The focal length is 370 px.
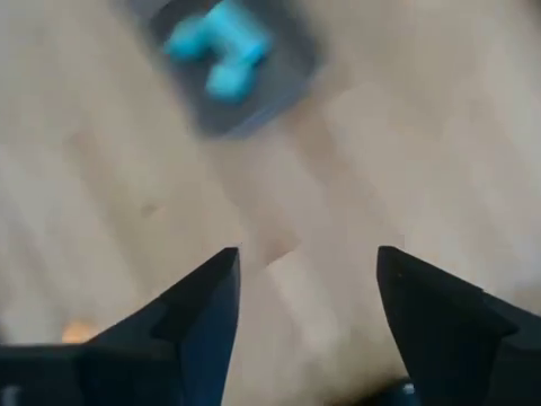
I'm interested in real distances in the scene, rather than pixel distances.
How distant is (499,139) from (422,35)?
0.137 metres

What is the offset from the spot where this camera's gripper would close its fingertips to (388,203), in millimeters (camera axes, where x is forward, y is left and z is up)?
(283, -115, 17)

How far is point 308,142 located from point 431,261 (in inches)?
7.26

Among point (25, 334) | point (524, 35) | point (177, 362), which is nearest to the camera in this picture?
point (177, 362)

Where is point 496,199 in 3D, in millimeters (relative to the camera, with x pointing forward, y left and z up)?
(375, -238, 4)

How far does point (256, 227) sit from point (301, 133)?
11.6 centimetres

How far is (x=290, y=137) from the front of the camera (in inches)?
16.03

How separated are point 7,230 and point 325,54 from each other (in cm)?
44.7

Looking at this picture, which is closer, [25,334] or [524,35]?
[524,35]

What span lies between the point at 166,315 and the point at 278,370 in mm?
389

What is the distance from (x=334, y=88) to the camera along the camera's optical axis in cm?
39.9

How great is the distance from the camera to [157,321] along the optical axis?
0.063 m

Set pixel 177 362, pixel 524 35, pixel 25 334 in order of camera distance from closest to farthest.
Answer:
pixel 177 362 < pixel 524 35 < pixel 25 334

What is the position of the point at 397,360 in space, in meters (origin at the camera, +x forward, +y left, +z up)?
(0.393, -0.138, -0.171)

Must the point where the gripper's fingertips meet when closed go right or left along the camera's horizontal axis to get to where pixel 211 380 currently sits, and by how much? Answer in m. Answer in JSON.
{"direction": "left", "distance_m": 0.025}

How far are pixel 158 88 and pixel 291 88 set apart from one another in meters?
0.158

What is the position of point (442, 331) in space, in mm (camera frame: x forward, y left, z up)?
(72, -35, -26)

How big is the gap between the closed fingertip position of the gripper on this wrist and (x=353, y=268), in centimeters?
30.5

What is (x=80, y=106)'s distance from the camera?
0.447 meters

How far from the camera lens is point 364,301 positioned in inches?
15.66

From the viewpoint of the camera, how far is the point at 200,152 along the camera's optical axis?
42.4 cm

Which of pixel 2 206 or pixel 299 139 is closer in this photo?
pixel 299 139

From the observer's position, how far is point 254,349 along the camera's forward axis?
1.371 ft

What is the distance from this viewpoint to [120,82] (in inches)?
17.24

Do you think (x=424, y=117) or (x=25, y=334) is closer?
(x=424, y=117)

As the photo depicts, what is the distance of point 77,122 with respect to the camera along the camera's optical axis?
448 mm

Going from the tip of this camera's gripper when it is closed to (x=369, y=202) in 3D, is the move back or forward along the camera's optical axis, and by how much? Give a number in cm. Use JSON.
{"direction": "forward", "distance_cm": 28.6}
